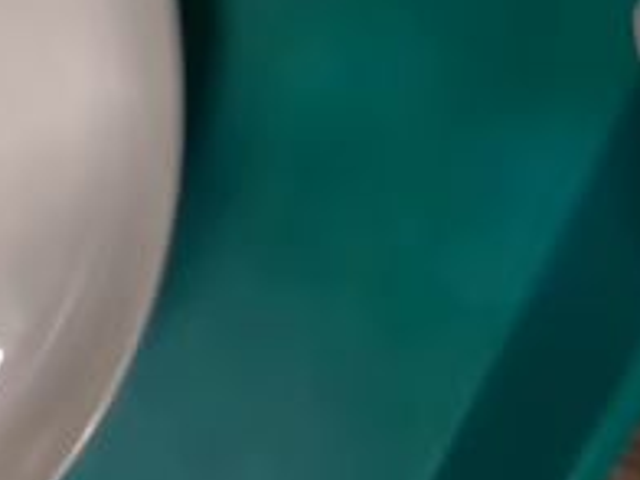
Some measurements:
From where this photo was taken, how far away is pixel [635, 318]? I need it in meters. Roughly is fine. Leave out the unit.
Answer:
0.15
Report the depth value at pixel [540, 298]. I need it in meters. Roughly is fine. Leave out the unit.
Answer:
0.15
Now find how far pixel [364, 285] is from pixel [243, 24]. I need it in meters. Roughly is fine. Leave out the unit.
Answer:
0.04
Tell me how far it is between pixel [618, 184] and pixel [191, 213]. I need it in meters. Roughly is fine. Leave out the unit.
Answer:
0.05
Can you tell how far pixel [191, 213] is from the camera? I need it in meters. Roughly is fine. Leave out the unit.
Answer:
0.15
How far is pixel [618, 184] from me, looking through this camera? I need it in meters. Roughly is fine. Leave out the unit.
Answer:
0.14
What is the depth value of pixel [579, 416]? I need it in meters. Roughly is fine. Leave out the unit.
Answer:
0.15
